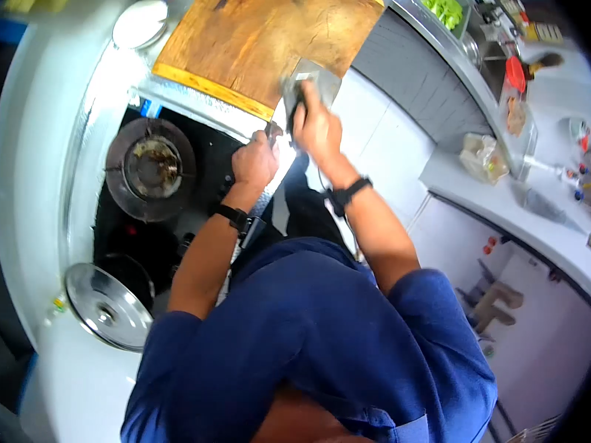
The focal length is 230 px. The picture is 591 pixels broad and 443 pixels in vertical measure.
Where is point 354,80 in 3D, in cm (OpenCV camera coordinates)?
(40.1, -90.6, 123.0)

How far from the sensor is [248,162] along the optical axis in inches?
17.37

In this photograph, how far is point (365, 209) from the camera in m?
0.386

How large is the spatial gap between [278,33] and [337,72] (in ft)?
0.534

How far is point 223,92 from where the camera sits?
16.13 inches

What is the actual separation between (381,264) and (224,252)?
0.276 metres

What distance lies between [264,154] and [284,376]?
38.9 centimetres

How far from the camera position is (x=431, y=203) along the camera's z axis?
1668 mm

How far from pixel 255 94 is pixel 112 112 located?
0.389 m

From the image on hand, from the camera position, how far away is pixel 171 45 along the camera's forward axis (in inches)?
13.38

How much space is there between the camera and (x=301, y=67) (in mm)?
419

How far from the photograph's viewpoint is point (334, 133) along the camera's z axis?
15.78 inches

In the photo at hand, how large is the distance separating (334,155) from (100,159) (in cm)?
60.1

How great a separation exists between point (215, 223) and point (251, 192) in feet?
0.316

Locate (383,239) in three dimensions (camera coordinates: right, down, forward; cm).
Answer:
(15.3, 3.1, 37.2)

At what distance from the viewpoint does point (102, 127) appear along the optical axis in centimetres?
40.0

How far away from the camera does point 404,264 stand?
0.365 meters

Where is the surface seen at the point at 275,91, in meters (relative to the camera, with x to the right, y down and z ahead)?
(-0.039, -0.280, 0.433)
